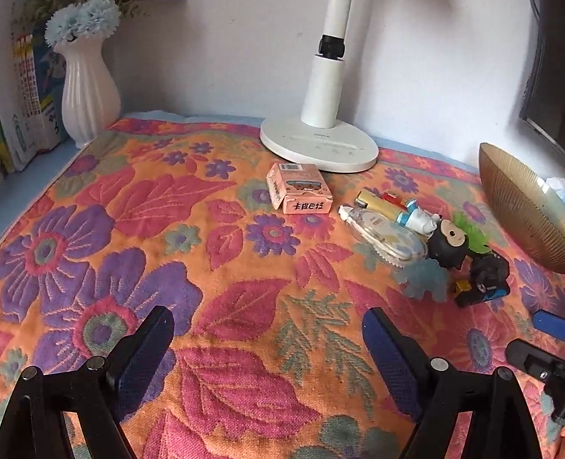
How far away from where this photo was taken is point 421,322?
0.507 ft

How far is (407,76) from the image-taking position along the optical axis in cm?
35.5

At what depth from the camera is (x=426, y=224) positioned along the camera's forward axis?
19.6cm

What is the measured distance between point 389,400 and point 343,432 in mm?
32

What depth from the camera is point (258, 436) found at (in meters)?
0.09

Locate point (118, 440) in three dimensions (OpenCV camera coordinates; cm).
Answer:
(-3.5, 4.6, 3.4)

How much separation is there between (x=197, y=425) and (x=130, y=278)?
3.91 inches

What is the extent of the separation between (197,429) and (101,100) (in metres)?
0.38

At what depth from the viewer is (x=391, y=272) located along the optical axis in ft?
0.61

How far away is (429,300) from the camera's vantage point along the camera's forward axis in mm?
169

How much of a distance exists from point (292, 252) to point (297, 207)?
1.75 inches

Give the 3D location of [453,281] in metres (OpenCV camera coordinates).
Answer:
(0.147, 0.043, 0.186)

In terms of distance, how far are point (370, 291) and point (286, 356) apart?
0.07m

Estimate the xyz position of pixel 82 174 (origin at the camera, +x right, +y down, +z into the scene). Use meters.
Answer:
(-0.217, -0.063, 0.221)

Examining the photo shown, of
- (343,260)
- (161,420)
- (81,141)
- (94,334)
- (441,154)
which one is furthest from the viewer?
(441,154)

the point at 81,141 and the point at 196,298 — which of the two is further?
the point at 81,141

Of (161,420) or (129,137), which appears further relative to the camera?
(129,137)

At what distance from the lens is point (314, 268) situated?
17.9 centimetres

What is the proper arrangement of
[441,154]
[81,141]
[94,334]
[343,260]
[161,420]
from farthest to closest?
[441,154] → [81,141] → [343,260] → [94,334] → [161,420]

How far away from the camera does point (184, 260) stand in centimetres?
16.5

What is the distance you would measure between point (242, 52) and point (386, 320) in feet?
1.35

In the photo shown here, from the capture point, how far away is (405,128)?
42.1cm
